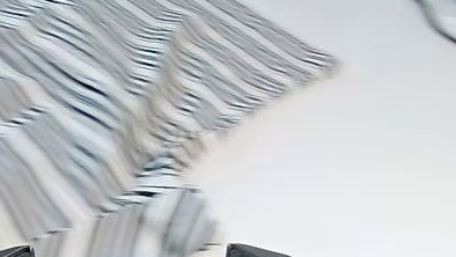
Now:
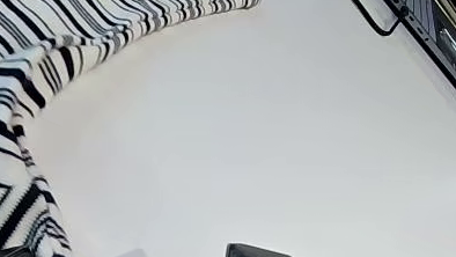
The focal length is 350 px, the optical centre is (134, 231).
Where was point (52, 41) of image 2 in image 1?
[192, 132]
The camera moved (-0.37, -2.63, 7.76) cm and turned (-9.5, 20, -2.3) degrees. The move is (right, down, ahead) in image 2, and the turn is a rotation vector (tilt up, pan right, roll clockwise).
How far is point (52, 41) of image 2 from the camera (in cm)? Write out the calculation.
Same point in image 1: (192, 132)
Lens distortion: small
With the camera's turn undone = (192, 132) rotated by (9.5, -20, 2.3) degrees = (74, 65)
Parallax in y = 65 - 41 = 24 px
Pixels from centre = 65 - 231 = -166 px
Depth = (focal length × move down - pixels from centre × move ahead) / parallax = (350 × (-2.63) - (-166) × 7.76) / 24 = (-920.5 - (-1288.16)) / 24 = 367.66 / 24 = 15.3 cm
